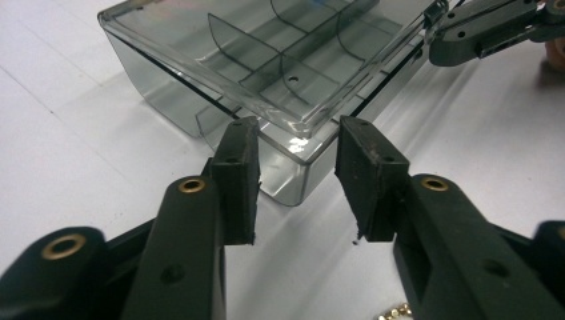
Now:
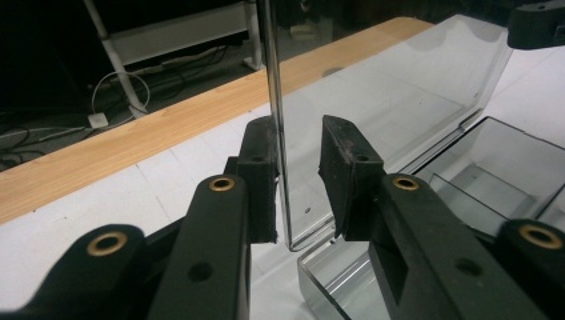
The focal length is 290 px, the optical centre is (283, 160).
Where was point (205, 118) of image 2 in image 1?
out of view
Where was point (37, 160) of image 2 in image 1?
out of view
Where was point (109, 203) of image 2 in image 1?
out of view
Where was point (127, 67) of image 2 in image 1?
out of view
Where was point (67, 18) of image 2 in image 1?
out of view
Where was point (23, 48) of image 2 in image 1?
out of view
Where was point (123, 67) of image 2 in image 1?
out of view
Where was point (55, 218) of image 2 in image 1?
out of view
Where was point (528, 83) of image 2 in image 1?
out of view
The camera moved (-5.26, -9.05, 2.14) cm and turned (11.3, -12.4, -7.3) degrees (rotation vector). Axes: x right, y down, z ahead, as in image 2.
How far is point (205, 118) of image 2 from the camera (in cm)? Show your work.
Same point in image 1: out of view, so can't triangulate
Depth ≈ 33.1 cm
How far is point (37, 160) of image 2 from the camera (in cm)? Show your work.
Same point in image 1: out of view, so can't triangulate
Depth ≈ 29.0 cm
